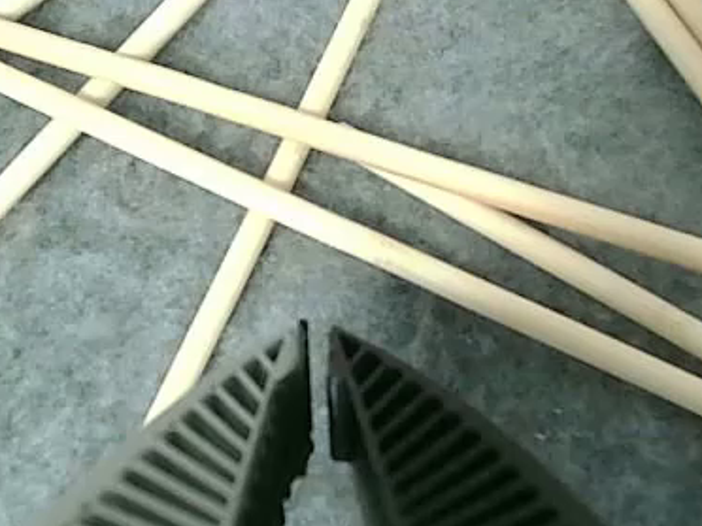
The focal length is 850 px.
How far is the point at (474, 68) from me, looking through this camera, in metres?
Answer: 0.15
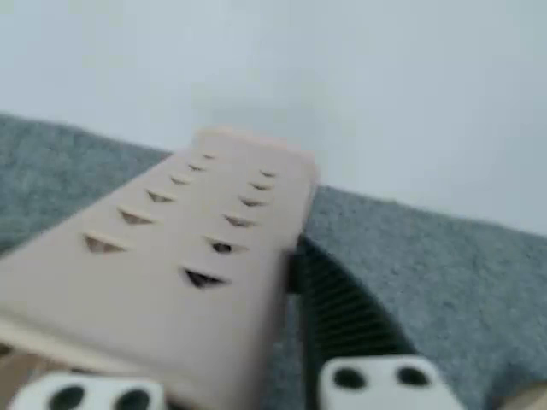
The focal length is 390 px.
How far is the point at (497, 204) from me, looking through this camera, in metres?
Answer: 0.38
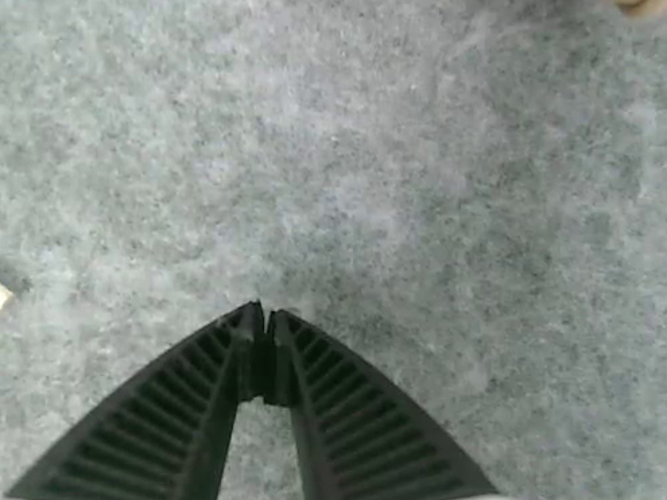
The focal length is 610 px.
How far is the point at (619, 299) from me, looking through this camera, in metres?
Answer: 0.14
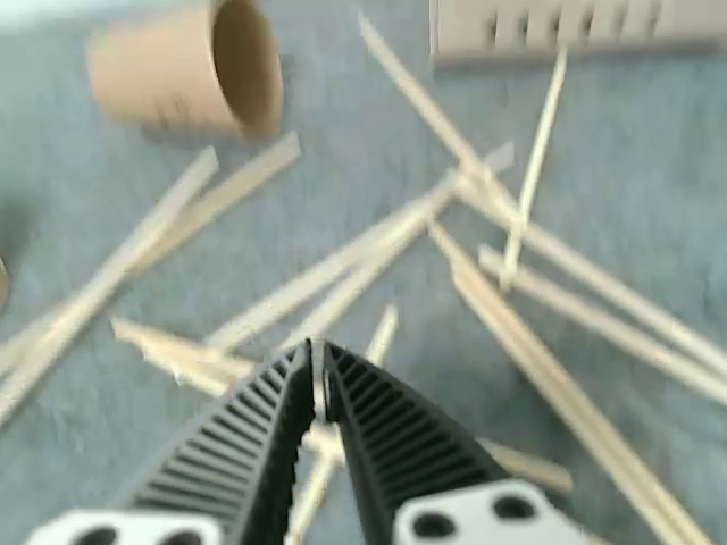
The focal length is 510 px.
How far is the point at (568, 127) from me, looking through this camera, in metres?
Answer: 0.25
